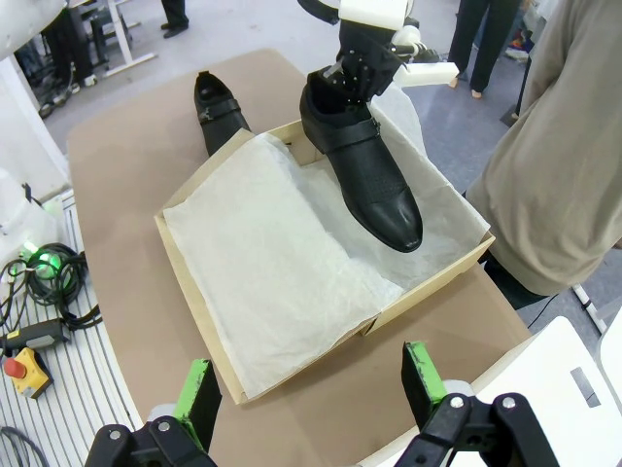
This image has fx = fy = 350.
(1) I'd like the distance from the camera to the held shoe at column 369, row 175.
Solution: Estimated at 15.2 inches.
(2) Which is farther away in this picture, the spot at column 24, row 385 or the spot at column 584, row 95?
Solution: The spot at column 24, row 385, it's more distant.
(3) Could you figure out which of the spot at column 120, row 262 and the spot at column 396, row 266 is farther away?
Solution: The spot at column 120, row 262 is farther.
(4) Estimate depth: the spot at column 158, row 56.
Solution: Looks like 90.7 inches.
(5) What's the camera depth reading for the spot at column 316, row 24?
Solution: The depth is 89.1 inches.
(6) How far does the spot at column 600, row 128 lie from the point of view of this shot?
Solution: The depth is 13.2 inches.
